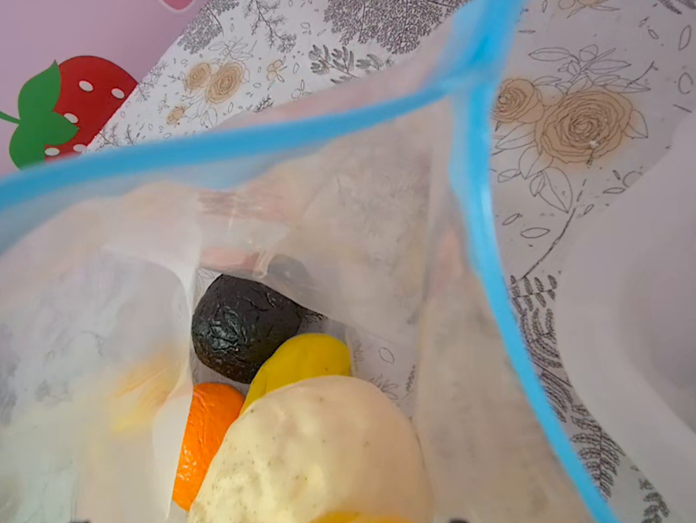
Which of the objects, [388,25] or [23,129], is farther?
[23,129]

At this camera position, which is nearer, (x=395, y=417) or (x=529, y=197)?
(x=395, y=417)

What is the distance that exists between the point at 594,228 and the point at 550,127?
151 millimetres

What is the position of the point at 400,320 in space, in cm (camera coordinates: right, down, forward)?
(2.5, 2.9, 28.9)

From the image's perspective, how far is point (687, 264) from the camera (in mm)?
167

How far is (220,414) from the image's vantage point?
26.1 cm

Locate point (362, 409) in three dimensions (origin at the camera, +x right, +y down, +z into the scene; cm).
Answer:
(0.3, 4.5, 17.9)

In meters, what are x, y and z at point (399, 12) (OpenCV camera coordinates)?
(0.033, -0.161, 0.374)

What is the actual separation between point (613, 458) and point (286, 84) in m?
0.305

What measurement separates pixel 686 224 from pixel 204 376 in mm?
263

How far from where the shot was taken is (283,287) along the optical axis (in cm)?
32.4

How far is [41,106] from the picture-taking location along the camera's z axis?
52.1cm

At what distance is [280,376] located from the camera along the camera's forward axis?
0.813ft

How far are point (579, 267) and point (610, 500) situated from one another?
0.115 m

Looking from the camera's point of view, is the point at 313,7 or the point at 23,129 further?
the point at 23,129

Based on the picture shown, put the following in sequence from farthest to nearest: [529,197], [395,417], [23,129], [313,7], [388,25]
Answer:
1. [23,129]
2. [313,7]
3. [388,25]
4. [529,197]
5. [395,417]

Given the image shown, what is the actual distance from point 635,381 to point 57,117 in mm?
583

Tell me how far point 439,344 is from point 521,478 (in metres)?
0.065

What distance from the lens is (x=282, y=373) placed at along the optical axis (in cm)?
24.9

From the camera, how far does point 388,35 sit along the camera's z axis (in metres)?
0.371

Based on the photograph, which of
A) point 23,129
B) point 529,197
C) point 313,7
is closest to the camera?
point 529,197

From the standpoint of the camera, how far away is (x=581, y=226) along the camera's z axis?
0.268m

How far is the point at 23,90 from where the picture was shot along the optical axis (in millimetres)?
503
